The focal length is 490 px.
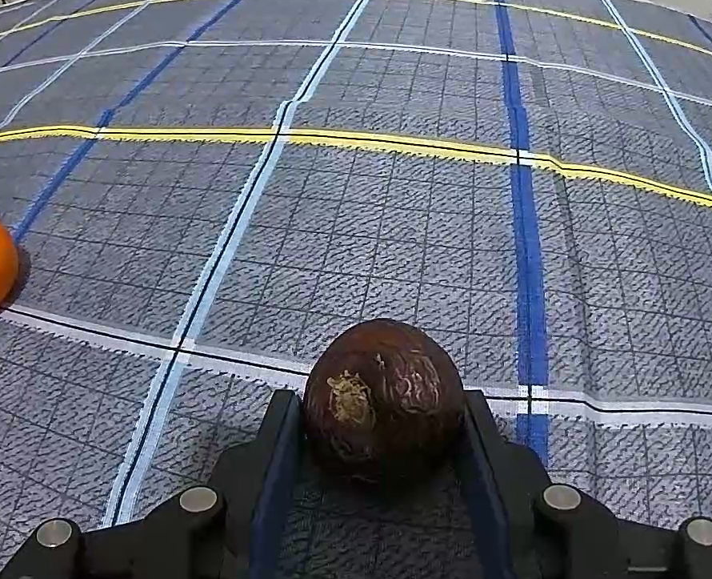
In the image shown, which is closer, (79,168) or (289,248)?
(289,248)

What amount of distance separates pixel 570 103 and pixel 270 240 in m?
0.169

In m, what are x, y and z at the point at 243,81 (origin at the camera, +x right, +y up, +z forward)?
(-0.062, 0.112, 0.245)

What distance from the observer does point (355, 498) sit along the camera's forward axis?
0.374ft

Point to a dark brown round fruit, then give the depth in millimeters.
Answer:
[384,413], 99 millimeters

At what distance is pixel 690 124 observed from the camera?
0.217 m

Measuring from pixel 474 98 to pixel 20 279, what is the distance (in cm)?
22.1

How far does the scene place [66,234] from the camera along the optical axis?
178 mm

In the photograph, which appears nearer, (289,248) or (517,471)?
(517,471)

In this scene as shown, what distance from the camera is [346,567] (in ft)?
0.339

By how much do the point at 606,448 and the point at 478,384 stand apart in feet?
0.133

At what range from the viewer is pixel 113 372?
13.8 centimetres

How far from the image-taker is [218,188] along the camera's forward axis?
188 millimetres

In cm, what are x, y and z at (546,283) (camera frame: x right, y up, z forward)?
(6.2, 0.2, 15.2)

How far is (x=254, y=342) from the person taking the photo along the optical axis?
0.144 metres

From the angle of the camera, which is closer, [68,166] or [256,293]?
[256,293]

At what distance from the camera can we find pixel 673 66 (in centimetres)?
26.6

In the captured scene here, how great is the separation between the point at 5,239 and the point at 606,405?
210 mm
